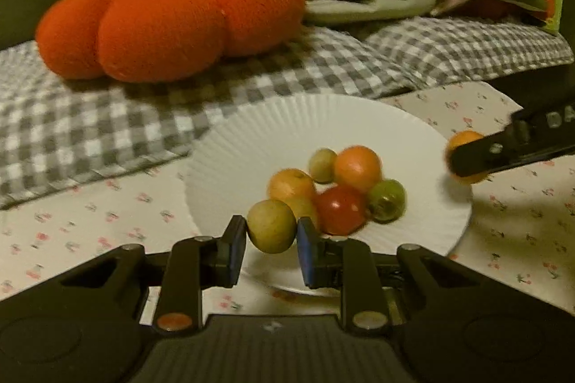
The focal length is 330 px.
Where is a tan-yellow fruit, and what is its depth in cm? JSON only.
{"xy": [270, 219], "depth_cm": 14.4}
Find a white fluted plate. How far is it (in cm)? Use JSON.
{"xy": [272, 134], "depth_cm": 29.7}
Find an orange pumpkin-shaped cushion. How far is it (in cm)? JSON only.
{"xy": [168, 26], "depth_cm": 27.6}
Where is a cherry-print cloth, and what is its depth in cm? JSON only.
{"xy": [549, 229], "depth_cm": 20.4}
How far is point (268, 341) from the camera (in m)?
0.055
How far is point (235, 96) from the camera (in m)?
0.336
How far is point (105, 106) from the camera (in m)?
0.304
